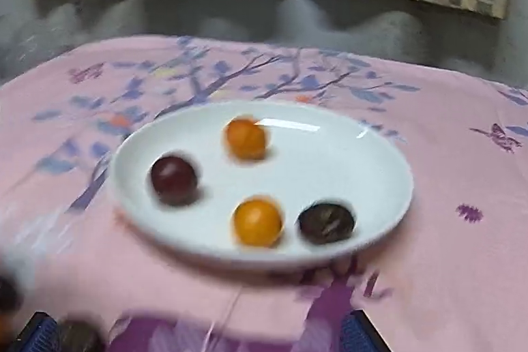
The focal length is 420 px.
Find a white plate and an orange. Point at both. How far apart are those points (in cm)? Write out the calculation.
White plate: pixel (325, 155), depth ≈ 39.3 cm
Orange: pixel (257, 219), depth ≈ 28.0 cm
Gap across the image ≈ 10.1 cm
Depth gap = 39.3 − 28.0 = 11.3 cm
Distance = √(gap across the image² + depth gap²) = √(10.1² + 11.3²) = 15.2 cm
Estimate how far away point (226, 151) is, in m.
0.414
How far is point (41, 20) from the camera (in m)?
1.260
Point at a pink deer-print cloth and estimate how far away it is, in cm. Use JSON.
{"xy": [518, 277], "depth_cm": 24.7}
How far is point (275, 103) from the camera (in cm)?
44.5
